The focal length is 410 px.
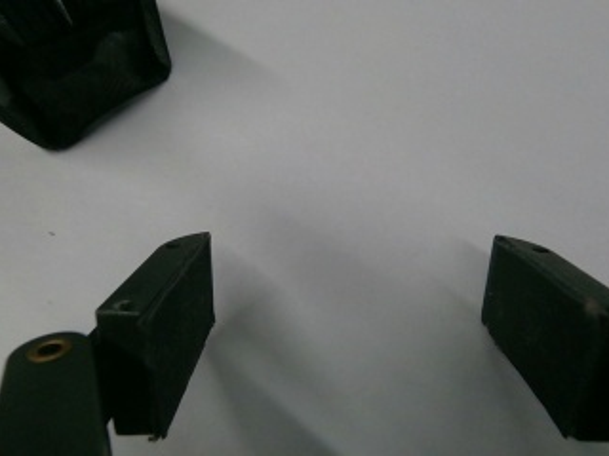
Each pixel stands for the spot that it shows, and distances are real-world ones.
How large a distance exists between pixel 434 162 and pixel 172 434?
10.5 centimetres

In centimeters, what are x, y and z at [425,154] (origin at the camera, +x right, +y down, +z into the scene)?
(3.9, -2.3, 13.2)

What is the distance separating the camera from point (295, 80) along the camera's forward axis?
152 mm

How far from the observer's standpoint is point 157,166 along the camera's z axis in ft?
0.443

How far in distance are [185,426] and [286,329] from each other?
0.106 feet

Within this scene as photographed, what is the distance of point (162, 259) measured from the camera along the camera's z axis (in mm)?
79

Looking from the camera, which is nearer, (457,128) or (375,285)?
(375,285)

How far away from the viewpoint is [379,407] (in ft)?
0.313

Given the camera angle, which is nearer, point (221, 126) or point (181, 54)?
point (221, 126)

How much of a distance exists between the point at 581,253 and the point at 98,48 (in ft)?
0.507

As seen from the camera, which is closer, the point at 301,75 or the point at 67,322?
the point at 67,322

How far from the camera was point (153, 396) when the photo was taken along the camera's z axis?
0.064m

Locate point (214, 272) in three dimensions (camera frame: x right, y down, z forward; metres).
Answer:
(-0.025, 0.012, 0.115)

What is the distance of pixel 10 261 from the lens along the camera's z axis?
0.392 feet

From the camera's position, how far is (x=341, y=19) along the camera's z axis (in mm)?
169

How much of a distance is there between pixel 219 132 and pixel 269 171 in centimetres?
2.5

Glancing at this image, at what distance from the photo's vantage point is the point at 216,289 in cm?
11.2

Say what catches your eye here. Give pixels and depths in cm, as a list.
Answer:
- pouch (48, 65): 12.0 cm
